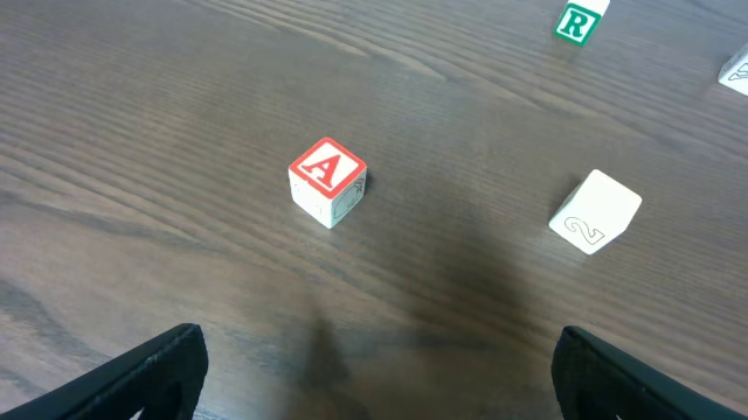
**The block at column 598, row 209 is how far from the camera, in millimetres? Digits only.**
201

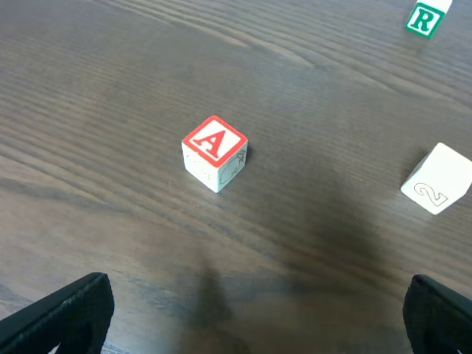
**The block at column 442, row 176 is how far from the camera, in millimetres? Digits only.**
201

